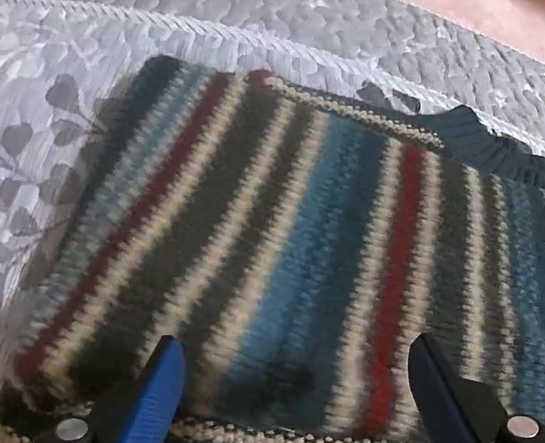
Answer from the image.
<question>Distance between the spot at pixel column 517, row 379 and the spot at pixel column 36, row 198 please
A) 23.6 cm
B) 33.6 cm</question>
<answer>A</answer>
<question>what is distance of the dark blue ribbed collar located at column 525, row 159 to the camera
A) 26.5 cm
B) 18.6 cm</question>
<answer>A</answer>
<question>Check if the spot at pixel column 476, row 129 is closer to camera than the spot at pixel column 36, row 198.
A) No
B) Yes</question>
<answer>A</answer>
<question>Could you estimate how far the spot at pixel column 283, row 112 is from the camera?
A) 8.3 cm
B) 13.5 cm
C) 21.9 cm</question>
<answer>C</answer>
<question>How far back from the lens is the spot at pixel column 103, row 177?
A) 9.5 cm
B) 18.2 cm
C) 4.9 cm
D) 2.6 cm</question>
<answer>B</answer>
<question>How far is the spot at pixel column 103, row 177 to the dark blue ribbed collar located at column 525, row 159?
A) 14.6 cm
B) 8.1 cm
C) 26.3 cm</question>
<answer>C</answer>
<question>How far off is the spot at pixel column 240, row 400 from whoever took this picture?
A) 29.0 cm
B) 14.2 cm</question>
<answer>B</answer>
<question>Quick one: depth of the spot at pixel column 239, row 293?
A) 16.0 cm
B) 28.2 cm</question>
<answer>A</answer>
